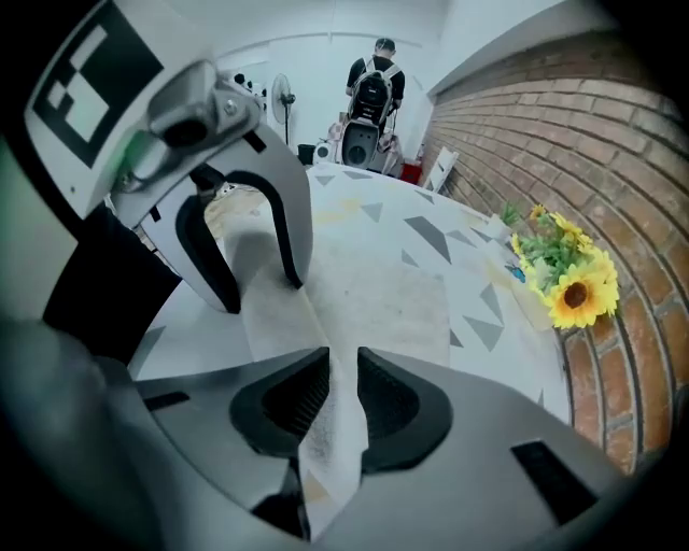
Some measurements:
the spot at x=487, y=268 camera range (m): 0.24
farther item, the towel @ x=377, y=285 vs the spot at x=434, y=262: spot at x=434, y=262
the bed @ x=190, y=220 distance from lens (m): bed not found
